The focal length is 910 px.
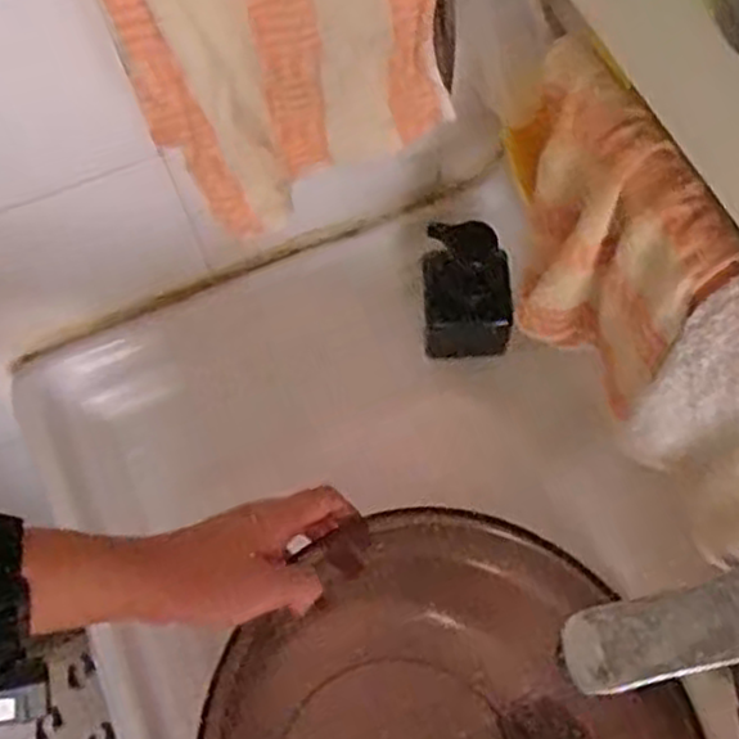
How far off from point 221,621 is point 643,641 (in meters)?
0.227

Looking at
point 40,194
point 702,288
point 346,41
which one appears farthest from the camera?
point 40,194

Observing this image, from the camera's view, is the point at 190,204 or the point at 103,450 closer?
the point at 190,204

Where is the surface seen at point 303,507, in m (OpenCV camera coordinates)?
(-0.039, 0.083, 0.559)

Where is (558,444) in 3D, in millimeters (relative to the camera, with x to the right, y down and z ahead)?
(148, 58, 706)

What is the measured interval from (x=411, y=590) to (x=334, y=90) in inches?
13.36

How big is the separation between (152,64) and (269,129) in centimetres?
6.6

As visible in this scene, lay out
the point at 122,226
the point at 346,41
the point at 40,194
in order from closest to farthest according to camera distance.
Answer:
the point at 346,41 < the point at 40,194 < the point at 122,226

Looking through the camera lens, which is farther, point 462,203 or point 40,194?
point 462,203

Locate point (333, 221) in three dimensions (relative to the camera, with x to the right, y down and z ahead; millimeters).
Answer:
(-29, -120, 729)

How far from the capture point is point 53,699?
48.6 cm

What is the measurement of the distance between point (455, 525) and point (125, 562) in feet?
0.737

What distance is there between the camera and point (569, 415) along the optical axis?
701mm

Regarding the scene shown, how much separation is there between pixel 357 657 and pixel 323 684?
0.093 feet

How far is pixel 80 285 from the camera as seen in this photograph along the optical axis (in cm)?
65.5

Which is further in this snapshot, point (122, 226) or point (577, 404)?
point (577, 404)

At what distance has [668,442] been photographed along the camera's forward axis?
0.469 m

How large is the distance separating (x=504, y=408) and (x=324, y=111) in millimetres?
319

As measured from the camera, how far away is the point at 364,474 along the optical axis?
2.456ft

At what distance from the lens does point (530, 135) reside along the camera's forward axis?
491mm

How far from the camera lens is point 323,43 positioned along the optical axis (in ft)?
1.449

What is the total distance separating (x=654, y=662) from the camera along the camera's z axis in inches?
16.86

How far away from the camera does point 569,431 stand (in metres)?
0.702
